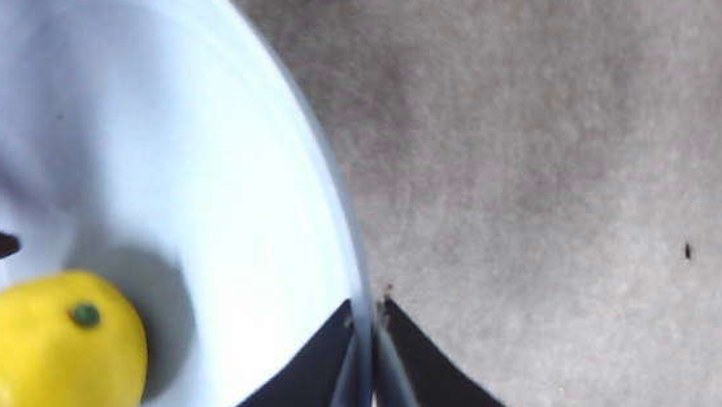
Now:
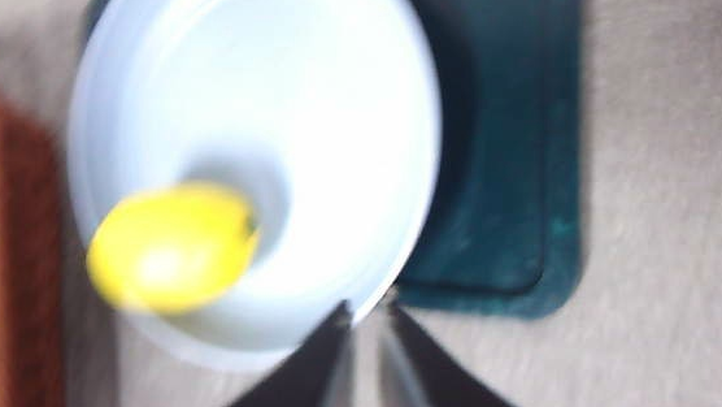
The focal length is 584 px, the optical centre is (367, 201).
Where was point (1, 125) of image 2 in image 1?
out of view
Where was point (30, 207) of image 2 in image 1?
out of view
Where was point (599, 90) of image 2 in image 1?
out of view
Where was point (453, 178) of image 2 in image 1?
out of view
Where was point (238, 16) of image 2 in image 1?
out of view
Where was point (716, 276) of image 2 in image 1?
out of view
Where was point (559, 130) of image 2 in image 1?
out of view
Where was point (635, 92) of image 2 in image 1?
out of view
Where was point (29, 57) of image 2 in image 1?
out of view
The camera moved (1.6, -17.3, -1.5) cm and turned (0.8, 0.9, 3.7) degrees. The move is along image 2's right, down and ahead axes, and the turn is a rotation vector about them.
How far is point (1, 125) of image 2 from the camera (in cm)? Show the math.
Match in image 1: out of view, so can't triangulate
Depth by eye ≈ 30.1 cm
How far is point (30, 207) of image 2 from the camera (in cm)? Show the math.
Match in image 1: out of view, so can't triangulate
Depth by eye ≈ 32.0 cm
